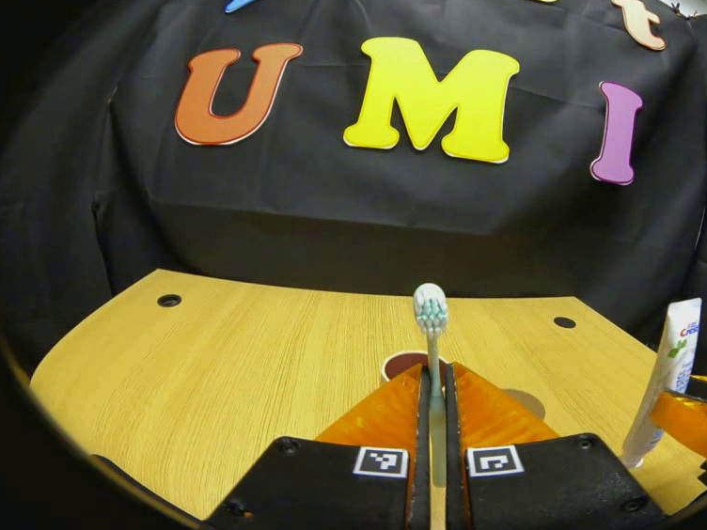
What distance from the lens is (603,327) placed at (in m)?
0.470

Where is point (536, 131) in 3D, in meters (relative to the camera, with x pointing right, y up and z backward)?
(0.352, 0.312, -0.467)

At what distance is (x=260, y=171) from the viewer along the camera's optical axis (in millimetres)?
554

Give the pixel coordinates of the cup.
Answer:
(403, 363)

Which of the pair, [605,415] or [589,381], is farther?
[589,381]

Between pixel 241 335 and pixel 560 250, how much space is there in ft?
2.199

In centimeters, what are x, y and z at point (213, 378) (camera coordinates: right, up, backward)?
(-19.7, -16.8, -34.7)

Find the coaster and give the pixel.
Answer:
(529, 402)

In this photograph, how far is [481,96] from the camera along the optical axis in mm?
467

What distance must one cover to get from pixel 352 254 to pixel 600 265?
59.0cm

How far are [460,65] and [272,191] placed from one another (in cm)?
47.5

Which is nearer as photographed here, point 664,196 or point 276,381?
point 276,381

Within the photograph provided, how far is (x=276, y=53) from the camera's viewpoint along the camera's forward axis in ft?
1.595

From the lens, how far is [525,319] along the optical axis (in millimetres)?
528

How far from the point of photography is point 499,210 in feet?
1.725

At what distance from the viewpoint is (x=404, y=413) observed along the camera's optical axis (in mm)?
98

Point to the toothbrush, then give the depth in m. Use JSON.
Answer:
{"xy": [432, 324], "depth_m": 0.121}

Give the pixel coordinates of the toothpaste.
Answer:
[667, 380]

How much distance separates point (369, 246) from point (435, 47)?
496 millimetres

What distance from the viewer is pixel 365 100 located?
501mm

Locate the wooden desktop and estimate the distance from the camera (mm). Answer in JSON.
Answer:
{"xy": [217, 370], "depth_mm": 362}

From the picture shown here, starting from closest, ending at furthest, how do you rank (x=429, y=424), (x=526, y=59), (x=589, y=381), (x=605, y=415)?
(x=429, y=424) → (x=605, y=415) → (x=589, y=381) → (x=526, y=59)
